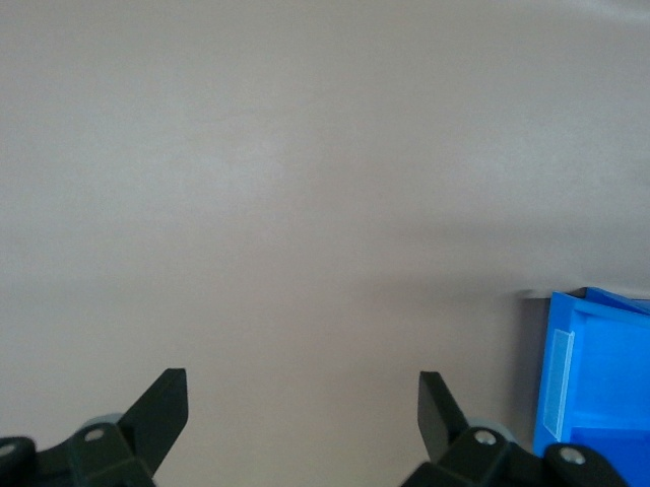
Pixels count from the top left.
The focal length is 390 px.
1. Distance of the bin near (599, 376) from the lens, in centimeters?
It's about 58.0cm away.
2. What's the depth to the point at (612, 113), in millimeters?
Its depth is about 537mm.
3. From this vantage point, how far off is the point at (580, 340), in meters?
Maybe 0.510m.
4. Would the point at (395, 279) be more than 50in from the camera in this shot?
Nope.
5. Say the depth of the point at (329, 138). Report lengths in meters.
0.553m from the camera.
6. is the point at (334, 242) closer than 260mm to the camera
Nope.
